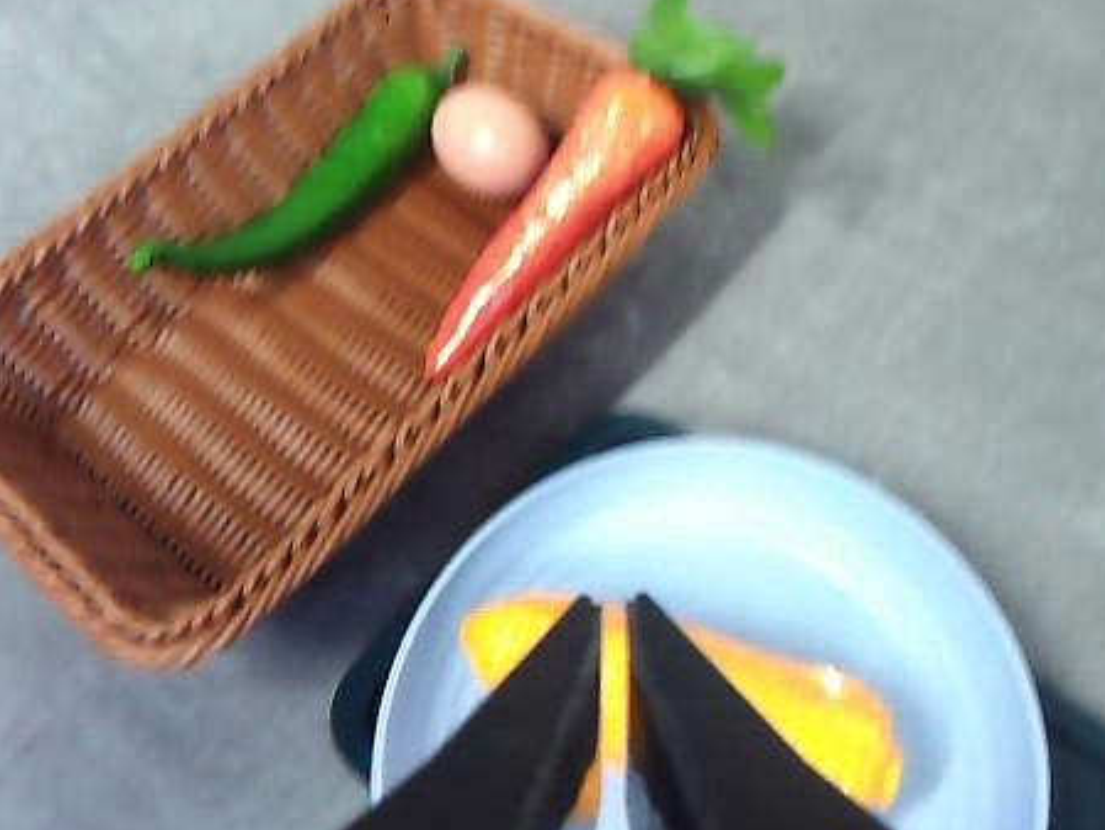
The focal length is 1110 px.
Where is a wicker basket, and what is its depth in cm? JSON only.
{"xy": [171, 439], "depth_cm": 43.5}
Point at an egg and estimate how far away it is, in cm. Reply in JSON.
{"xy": [493, 149], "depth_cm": 46.1}
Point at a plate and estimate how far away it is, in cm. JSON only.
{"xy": [761, 543], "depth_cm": 38.7}
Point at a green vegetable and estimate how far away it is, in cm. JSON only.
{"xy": [377, 141], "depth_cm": 48.2}
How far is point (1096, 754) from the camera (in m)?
0.34
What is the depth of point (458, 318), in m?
0.42
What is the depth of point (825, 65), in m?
0.53
